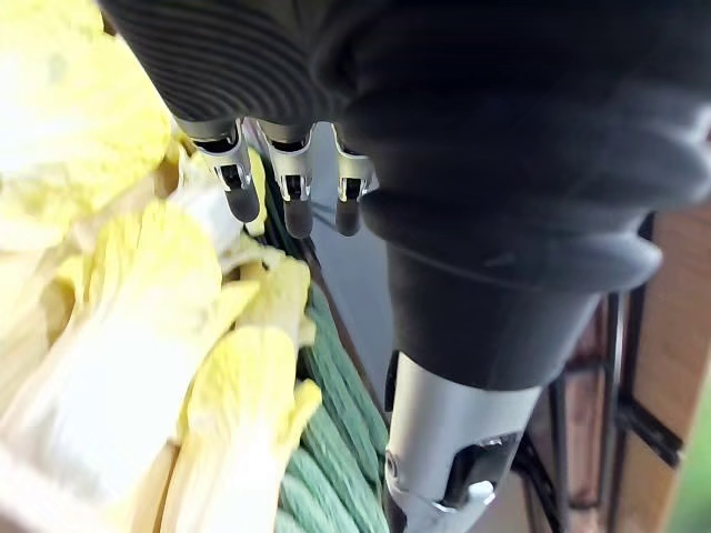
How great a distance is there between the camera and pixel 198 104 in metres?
0.088

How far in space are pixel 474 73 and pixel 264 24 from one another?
37 mm

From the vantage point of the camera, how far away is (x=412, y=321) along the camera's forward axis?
0.066 m

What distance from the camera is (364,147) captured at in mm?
61

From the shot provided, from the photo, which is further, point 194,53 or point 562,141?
point 194,53

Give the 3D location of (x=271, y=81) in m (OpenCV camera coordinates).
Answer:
(-0.020, -0.042, 0.072)

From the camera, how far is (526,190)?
4.8 cm

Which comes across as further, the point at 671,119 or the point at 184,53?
the point at 184,53

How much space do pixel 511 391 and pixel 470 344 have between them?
0.55 inches

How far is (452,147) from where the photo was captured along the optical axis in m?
0.049

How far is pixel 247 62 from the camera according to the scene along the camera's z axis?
0.222 feet

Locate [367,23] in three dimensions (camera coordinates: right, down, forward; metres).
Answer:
(0.001, -0.036, 0.047)

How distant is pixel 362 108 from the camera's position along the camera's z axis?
0.056 meters

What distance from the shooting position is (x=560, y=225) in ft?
0.164

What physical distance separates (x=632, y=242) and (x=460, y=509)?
0.072 meters

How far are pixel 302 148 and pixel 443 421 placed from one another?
0.424 feet

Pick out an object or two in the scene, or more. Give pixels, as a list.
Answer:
- cabbage leaves (123, 334)

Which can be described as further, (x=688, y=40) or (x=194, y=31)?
(x=194, y=31)
